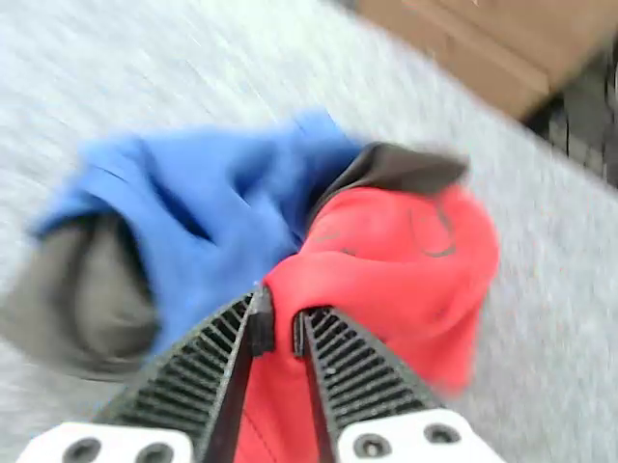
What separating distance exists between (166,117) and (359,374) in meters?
0.297

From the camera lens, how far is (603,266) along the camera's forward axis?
350 mm

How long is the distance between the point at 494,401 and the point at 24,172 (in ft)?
1.205

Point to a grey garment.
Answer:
(83, 303)

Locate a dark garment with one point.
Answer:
[400, 170]

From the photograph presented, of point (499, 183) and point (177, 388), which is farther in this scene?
point (499, 183)

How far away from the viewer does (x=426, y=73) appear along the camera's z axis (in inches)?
15.19

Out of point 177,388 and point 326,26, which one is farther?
point 326,26

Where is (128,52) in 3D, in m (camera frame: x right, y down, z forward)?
(-0.135, -0.141, 0.352)

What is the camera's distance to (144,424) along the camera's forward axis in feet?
0.263

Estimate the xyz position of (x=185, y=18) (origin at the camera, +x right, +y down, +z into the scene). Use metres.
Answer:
(-0.094, -0.176, 0.369)

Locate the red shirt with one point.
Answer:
[396, 259]

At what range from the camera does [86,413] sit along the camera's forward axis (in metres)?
0.270

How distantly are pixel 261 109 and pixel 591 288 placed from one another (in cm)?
29.5

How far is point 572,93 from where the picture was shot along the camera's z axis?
1.503 m

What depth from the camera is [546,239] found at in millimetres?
350

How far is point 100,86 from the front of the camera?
340 mm

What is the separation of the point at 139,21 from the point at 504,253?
0.348 meters

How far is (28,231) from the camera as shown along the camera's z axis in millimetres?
298

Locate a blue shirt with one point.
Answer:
(212,198)

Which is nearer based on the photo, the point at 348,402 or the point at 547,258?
the point at 348,402
